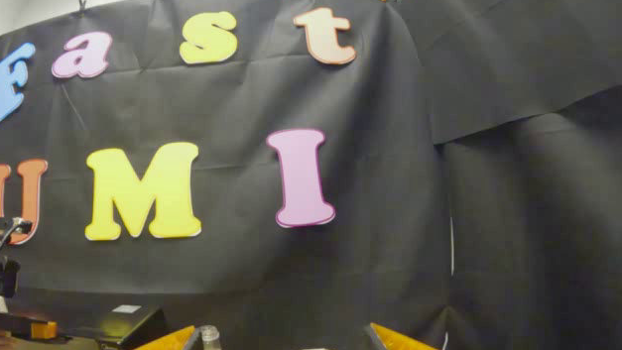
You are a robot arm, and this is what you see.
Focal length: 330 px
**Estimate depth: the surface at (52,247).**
68 centimeters

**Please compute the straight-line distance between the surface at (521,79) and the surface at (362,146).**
51 centimeters

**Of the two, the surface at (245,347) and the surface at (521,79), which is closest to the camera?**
the surface at (521,79)

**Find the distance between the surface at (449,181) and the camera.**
90 centimeters

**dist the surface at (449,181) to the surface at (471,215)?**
14 centimeters

